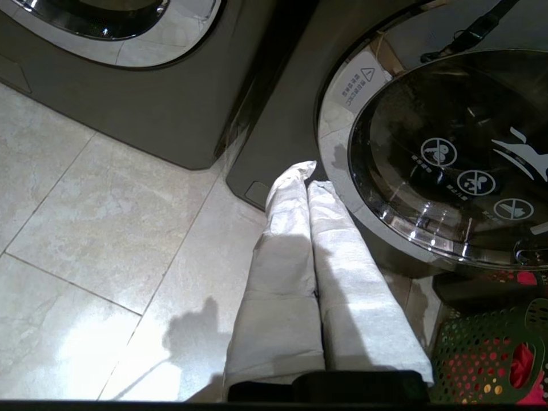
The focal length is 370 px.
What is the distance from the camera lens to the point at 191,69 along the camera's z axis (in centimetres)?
69.7

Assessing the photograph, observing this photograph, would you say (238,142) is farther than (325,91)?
Yes

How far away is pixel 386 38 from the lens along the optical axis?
1.610ft

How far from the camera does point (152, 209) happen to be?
1.011 meters

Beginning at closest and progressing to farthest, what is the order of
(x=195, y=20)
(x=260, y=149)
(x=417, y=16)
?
(x=417, y=16) < (x=195, y=20) < (x=260, y=149)

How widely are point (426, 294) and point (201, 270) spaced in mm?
726

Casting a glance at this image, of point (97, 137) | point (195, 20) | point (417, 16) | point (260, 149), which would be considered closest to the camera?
point (417, 16)

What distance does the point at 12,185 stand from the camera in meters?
0.922

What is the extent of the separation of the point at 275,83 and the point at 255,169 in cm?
29.1

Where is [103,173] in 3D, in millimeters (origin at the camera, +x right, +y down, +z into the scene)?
(-468, -86, 1004)

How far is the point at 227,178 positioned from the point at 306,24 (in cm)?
58.8

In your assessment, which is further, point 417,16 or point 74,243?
point 74,243

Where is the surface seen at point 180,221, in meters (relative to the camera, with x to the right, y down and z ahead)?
(-0.263, 0.045, 1.023)

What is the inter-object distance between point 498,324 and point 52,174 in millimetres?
1216

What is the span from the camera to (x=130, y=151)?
1050 mm

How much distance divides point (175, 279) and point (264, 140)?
434 mm

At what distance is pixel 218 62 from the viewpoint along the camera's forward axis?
663mm

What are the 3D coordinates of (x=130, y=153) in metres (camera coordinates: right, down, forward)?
(-0.410, -0.146, 1.047)

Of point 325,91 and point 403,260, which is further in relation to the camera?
point 403,260

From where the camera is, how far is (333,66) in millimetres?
576

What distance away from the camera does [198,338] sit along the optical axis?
930 mm

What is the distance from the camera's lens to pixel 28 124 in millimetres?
988

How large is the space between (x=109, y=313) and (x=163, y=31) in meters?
0.650
